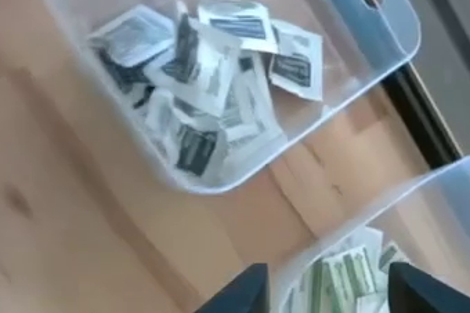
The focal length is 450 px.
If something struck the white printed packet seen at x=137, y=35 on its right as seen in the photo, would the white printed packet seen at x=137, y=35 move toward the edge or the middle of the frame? the edge
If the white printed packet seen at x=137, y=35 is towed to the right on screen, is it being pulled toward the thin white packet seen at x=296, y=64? yes
